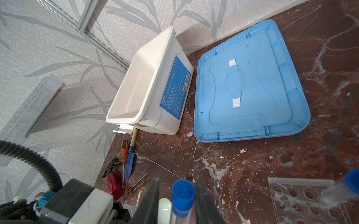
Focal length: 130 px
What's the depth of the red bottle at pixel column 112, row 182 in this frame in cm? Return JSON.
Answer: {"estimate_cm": 50.3}
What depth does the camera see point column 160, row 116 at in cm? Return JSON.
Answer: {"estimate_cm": 36.7}
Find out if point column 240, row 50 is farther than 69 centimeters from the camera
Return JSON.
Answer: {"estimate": false}
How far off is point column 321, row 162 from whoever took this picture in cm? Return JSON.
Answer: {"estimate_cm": 20.6}
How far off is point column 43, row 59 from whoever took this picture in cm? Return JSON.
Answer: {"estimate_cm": 60.2}
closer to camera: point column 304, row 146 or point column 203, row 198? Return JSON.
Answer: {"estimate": "point column 203, row 198"}
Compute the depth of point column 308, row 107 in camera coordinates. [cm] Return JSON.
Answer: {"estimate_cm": 23.1}
